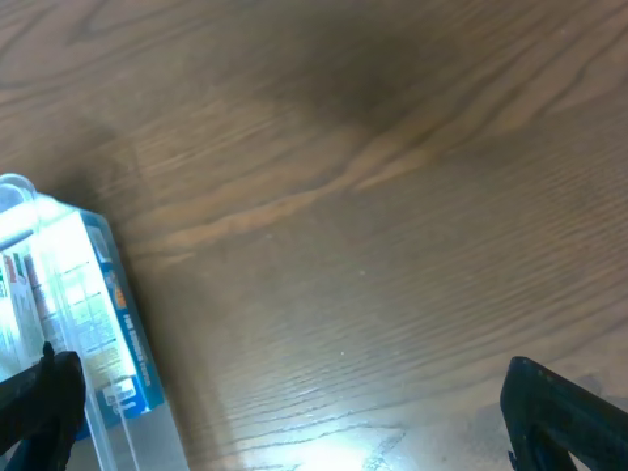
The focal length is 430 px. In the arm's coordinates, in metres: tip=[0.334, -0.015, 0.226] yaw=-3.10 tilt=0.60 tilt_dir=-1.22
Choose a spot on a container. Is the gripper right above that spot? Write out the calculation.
Container: pixel (0, 213)
Spot straight below the gripper: (356, 322)
Offset right in the image ~ -0.246 m
Offset up in the image ~ 0.076 m
Image right, in the arm's axes = (cos(yaw), sin(yaw)) = (cos(-3.10), sin(-3.10)) = (-0.999, -0.042)
Image up, in the arm's axes = (-sin(yaw), cos(yaw)) = (0.042, -0.999)
Move = offset right * image right + offset up * image up = -0.246 * (-0.999, -0.042) + 0.076 * (0.042, -0.999) = (0.249, -0.066) m
New position = tip + move = (0.334, -0.015) + (0.249, -0.066) = (0.583, -0.081) m
Distance to move = sqrt(0.249**2 + (-0.066)**2) = 0.258 m
Lined up (within 0.02 m)? 0.258 >= 0.02, so no
